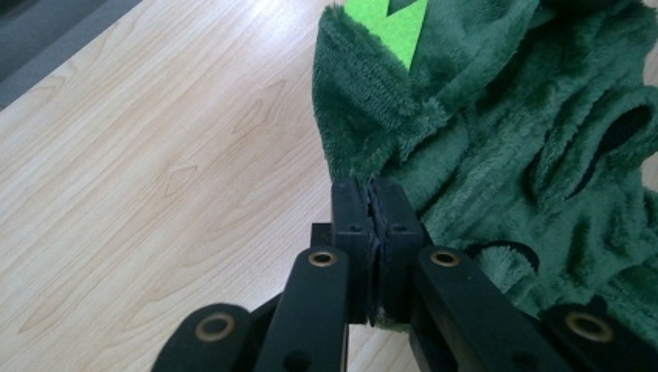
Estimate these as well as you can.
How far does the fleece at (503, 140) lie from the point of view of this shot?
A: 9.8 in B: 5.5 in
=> B
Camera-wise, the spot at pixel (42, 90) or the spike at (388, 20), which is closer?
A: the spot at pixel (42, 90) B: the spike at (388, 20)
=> B
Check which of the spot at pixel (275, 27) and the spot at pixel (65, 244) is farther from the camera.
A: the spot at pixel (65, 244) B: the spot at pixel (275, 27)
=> B
